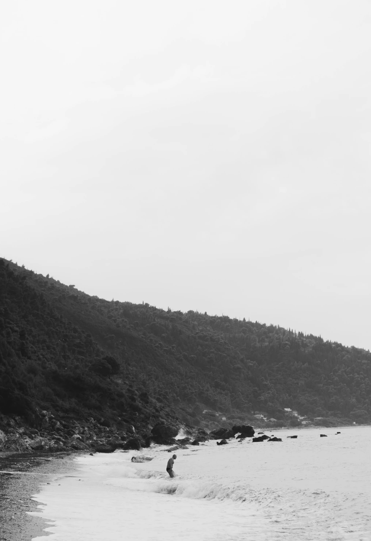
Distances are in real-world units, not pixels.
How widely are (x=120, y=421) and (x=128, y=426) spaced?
112 centimetres

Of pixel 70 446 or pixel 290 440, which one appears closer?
pixel 70 446

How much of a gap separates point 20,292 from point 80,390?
2263 centimetres

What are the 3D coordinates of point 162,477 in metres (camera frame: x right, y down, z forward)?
(-1.01, 8.93, 23.11)

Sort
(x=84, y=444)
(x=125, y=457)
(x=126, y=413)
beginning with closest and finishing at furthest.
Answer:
(x=125, y=457), (x=84, y=444), (x=126, y=413)

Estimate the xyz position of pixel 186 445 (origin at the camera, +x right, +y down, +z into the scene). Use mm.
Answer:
(53, 17855, 54847)

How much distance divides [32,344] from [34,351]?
3.40 m

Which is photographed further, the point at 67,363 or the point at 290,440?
the point at 67,363

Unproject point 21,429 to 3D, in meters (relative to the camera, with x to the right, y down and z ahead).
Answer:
(-12.60, 12.27, 41.17)

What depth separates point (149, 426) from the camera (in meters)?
68.3

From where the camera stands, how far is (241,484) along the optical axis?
59.3 ft

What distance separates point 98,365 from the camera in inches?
2882

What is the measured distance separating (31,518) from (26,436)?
99.0 feet

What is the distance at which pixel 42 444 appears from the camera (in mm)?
39464

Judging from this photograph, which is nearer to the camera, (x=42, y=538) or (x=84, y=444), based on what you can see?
(x=42, y=538)

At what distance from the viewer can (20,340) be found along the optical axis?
202ft

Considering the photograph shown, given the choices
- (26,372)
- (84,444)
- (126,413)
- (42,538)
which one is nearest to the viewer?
(42,538)

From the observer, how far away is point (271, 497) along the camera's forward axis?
15240 millimetres

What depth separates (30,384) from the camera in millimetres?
53168

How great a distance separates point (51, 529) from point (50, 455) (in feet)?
76.9

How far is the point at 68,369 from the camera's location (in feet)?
216

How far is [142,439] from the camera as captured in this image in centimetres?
5487

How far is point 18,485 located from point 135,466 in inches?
464
